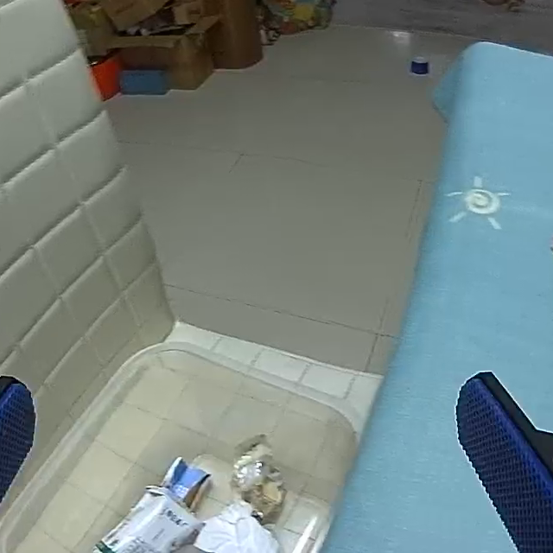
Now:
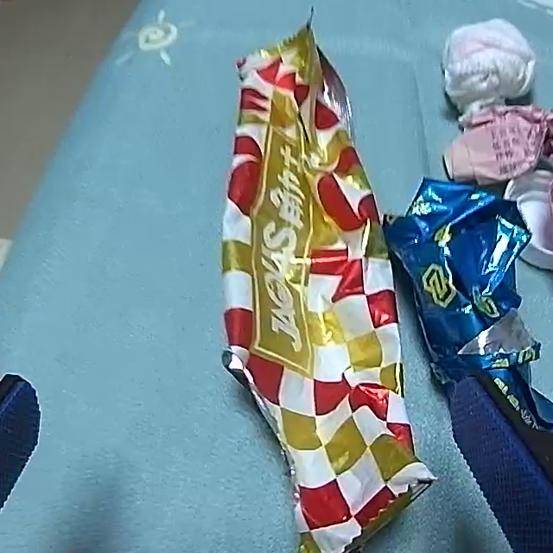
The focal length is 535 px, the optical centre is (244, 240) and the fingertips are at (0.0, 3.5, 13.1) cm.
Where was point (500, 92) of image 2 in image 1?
out of view
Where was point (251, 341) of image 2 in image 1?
out of view
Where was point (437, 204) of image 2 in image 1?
out of view
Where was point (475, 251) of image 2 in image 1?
out of view
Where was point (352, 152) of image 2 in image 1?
out of view
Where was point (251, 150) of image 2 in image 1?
out of view
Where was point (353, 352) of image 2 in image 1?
out of view
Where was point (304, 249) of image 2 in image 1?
out of view
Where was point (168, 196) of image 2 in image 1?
[523, 340]
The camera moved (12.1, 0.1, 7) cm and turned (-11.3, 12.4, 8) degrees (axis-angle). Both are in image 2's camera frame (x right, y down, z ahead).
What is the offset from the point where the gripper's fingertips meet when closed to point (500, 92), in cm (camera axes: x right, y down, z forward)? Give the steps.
Same point in image 1: out of view, so can't triangulate
Estimated depth: about 21.0 cm
Right of the camera: about 11.3 cm
Down from the camera: about -6.6 cm
Offset = (right, down, depth) - fingertips = (11.3, -6.6, 21.0) - (0.0, 3.5, 13.1) = (11.3, -10.1, 7.9) cm
Would closing now pinch that exact spot? no
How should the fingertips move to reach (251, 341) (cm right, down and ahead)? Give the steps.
Same point in image 1: out of view, so can't triangulate
Estimated depth: about 14.6 cm
Right of the camera = (x - centre x) * depth / focal length = (251 - 244) * 14.6 / 535 = 0.2 cm
Down from the camera = (y - centre y) * depth / focal length = (341 - 240) * 14.6 / 535 = 2.8 cm
Offset = (right, down, depth) - fingertips = (0.2, 2.8, 14.6) - (0.0, 3.5, 13.1) = (0.2, -0.7, 1.5) cm
Would closing now pinch that exact spot? no
